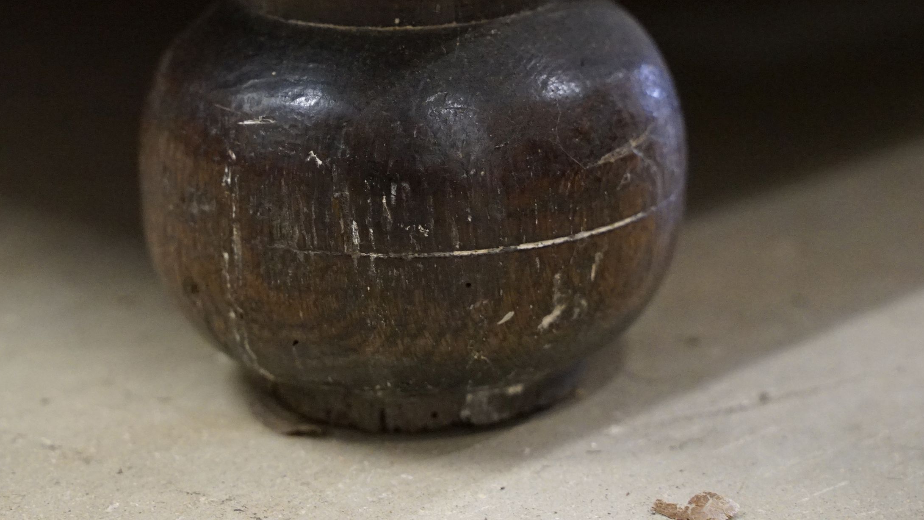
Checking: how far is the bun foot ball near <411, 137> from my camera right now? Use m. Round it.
0.46 m.
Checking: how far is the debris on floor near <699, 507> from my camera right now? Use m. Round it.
0.46 m.
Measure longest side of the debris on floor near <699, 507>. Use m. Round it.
0.02 m.
